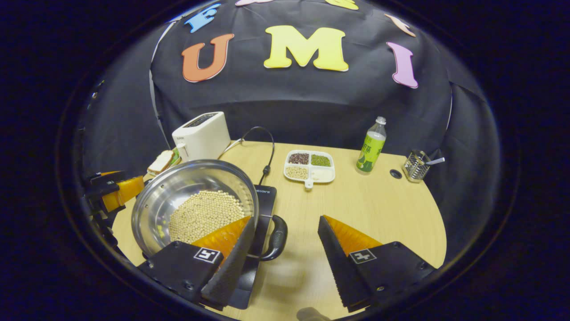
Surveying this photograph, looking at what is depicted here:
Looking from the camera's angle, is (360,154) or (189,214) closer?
(189,214)

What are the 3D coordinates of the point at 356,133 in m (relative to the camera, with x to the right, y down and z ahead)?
(0.336, -0.166, 0.621)

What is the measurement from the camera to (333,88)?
1.640 ft

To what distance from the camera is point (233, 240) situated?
9.7 centimetres

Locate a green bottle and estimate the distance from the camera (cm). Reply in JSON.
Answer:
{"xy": [370, 147], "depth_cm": 37.7}

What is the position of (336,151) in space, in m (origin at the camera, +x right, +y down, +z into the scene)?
(0.205, -0.058, 0.556)

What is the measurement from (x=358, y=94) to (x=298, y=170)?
0.467 metres

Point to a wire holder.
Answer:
(416, 166)

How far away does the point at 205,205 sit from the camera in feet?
0.809

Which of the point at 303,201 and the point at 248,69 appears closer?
the point at 303,201

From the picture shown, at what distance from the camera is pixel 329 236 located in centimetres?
10.6

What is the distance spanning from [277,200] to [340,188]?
0.616ft

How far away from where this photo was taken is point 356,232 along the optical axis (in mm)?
102

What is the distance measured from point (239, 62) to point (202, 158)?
475mm

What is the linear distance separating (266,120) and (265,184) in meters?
0.358

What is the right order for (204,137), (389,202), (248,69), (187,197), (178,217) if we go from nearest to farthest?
(178,217)
(187,197)
(389,202)
(204,137)
(248,69)

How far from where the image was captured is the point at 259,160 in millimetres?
497

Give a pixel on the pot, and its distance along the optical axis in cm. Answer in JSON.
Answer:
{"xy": [178, 187], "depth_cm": 25.5}

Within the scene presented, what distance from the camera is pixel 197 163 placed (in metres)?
0.275

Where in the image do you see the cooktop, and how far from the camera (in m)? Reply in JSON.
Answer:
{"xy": [265, 196], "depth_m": 0.306}

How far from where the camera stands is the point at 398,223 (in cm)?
27.2
